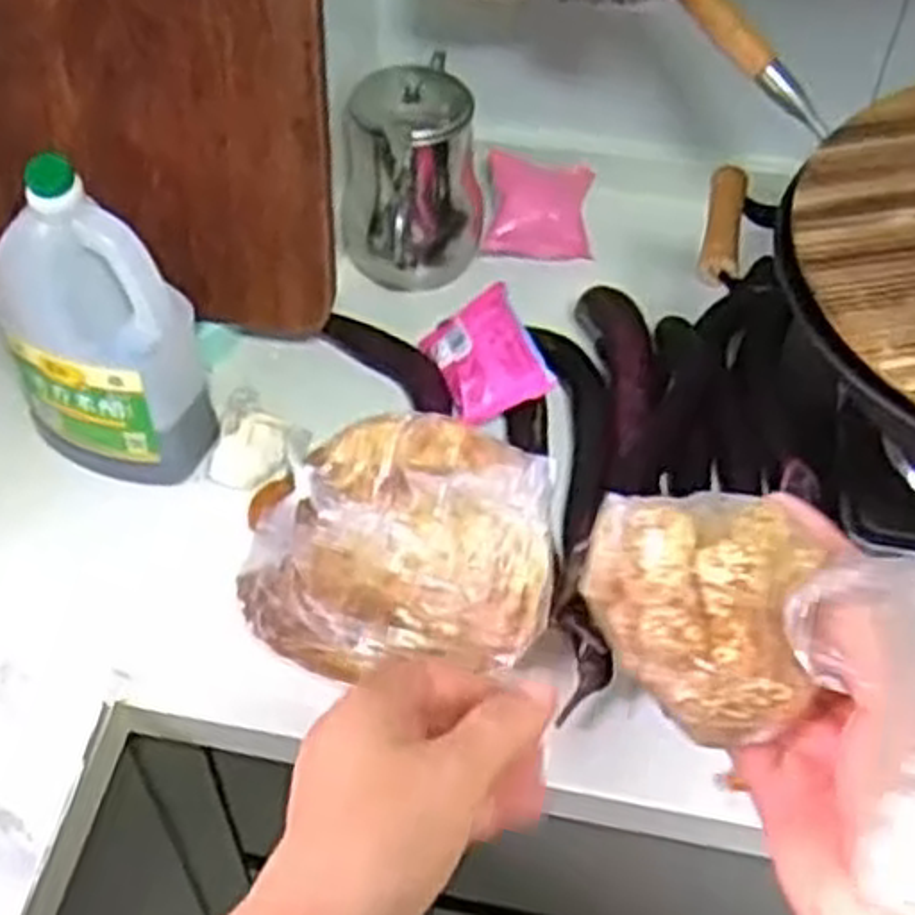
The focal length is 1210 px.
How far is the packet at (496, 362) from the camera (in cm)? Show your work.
Opposite edges: (485, 287), (545, 397)
Physical span ≈ 9.5 cm
Apparent span = √((545 - 485)² + (397 - 287)²) = 125 px
Distance = focal length × physical span / apparent span = 1210 × 9.5 / 125 = 92.0 cm
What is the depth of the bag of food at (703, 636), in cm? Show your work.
Opposite edges: (708, 492), (708, 747)
Physical span ≈ 8.4 cm
Apparent span = 747 - 492 = 255 px
Distance = focal length × physical span / apparent span = 1210 × 8.4 / 255 = 39.9 cm
